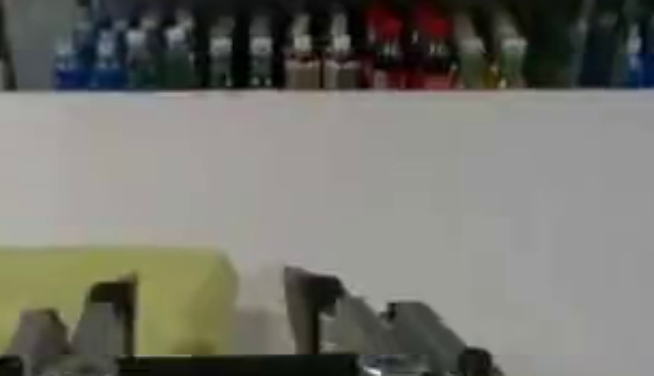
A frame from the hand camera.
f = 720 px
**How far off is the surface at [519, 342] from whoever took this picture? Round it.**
0.31 m

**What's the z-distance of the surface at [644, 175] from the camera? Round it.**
0.43 m

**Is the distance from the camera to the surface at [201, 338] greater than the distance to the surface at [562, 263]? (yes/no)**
no

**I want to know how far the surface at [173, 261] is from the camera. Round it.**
0.33 m

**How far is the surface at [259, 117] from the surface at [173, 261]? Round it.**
0.17 m

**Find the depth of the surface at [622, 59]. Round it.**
1.18 m

